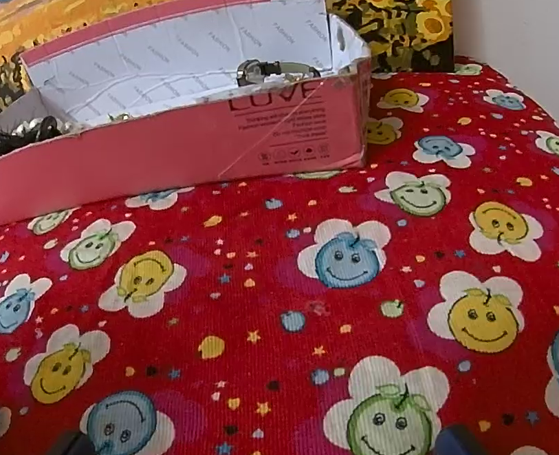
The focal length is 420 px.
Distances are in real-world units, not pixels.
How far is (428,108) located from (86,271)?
23.6cm

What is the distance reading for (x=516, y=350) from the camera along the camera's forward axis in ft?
0.40

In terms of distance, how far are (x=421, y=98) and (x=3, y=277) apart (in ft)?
0.96

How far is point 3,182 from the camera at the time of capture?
0.22 meters

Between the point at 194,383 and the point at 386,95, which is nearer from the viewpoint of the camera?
the point at 194,383

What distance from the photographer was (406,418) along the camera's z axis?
0.11m

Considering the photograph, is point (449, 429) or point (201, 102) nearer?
point (449, 429)

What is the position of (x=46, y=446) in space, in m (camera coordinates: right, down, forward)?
(-0.081, 0.072, 0.114)

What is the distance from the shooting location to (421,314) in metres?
0.14

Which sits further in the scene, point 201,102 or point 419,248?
point 201,102

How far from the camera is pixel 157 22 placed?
31.1cm

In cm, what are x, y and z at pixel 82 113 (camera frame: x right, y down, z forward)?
(-18.3, -11.6, 36.4)

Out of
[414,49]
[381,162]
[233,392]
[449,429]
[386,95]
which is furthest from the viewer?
[414,49]

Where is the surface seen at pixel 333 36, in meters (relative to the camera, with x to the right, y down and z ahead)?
(0.043, -0.154, 0.310)

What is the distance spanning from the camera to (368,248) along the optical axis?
17.0 centimetres

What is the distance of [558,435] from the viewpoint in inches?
3.75

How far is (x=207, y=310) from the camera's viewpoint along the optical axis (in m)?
0.16

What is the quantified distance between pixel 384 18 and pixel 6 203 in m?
0.32

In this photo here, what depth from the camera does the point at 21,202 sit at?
9.05 inches

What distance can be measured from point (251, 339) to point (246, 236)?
5.6 centimetres

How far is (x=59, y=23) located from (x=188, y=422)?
1.202 feet

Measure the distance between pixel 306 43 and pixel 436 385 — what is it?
28.9cm

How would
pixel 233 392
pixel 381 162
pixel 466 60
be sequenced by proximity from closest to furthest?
pixel 233 392 < pixel 381 162 < pixel 466 60
